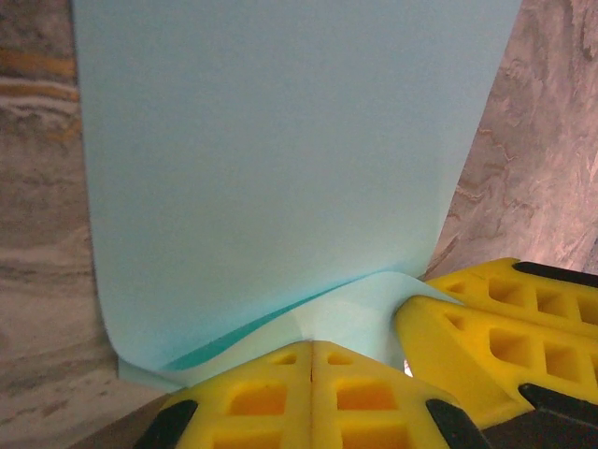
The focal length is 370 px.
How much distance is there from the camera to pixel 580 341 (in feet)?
0.311

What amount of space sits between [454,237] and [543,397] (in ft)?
0.206

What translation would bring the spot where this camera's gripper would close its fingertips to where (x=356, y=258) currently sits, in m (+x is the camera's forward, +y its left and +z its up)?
(0.001, -0.012, 0.026)

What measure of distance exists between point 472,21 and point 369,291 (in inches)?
2.93

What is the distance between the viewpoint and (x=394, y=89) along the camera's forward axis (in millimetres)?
80

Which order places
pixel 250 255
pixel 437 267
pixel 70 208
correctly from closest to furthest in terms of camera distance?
pixel 70 208, pixel 250 255, pixel 437 267

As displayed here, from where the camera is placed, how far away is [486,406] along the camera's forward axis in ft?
0.289

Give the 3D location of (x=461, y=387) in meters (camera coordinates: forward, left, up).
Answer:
(0.095, -0.041, -0.042)

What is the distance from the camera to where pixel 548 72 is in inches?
5.52

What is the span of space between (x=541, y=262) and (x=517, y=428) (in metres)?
0.230

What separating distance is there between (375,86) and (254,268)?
0.044m

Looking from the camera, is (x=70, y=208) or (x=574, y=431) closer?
(x=70, y=208)

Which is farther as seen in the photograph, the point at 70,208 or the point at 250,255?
the point at 250,255

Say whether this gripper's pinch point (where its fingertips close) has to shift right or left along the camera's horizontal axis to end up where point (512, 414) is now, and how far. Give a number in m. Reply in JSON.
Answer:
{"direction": "right", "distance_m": 0.047}

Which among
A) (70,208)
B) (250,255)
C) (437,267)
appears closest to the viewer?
(70,208)

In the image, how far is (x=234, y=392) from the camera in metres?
0.070

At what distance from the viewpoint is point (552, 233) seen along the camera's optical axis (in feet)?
0.858

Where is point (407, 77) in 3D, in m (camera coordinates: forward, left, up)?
(0.081, -0.023, 0.033)

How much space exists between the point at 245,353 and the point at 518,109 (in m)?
0.126

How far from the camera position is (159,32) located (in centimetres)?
4.5

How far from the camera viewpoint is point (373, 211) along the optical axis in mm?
91

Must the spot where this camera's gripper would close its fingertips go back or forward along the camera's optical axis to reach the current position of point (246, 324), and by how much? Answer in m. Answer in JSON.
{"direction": "back", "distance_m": 0.019}

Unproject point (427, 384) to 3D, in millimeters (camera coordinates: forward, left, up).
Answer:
(68, -23, -30)

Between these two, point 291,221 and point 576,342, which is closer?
point 291,221

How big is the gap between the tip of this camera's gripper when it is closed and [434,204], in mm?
60

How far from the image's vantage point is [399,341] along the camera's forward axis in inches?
5.06
